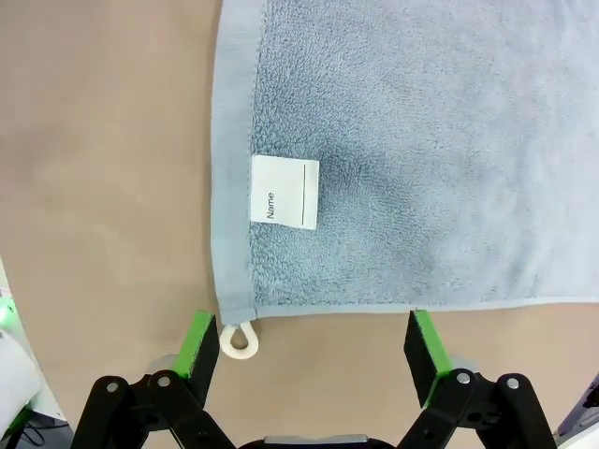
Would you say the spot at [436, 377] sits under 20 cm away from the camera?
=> Yep.
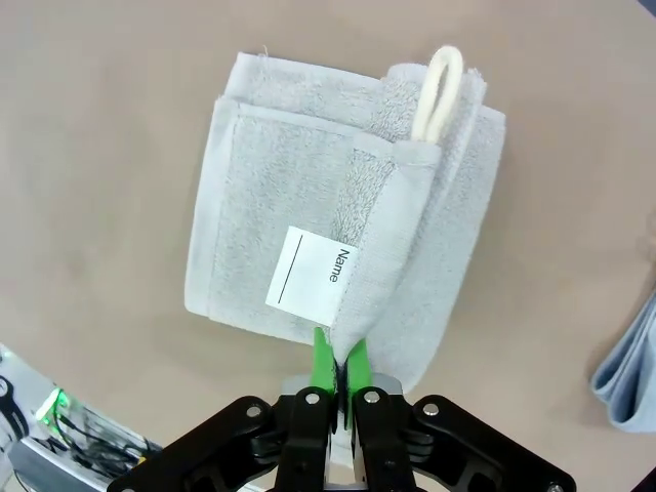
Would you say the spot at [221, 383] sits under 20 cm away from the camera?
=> Nope.
